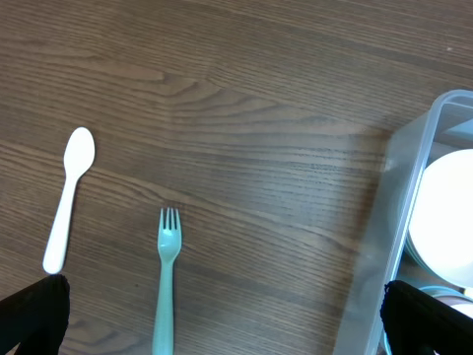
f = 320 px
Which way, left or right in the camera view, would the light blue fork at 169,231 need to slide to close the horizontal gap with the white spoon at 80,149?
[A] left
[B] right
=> A
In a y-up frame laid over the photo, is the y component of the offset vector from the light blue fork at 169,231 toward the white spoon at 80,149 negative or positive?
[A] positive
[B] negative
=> A
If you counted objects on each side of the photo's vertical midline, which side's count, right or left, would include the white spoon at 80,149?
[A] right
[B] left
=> B
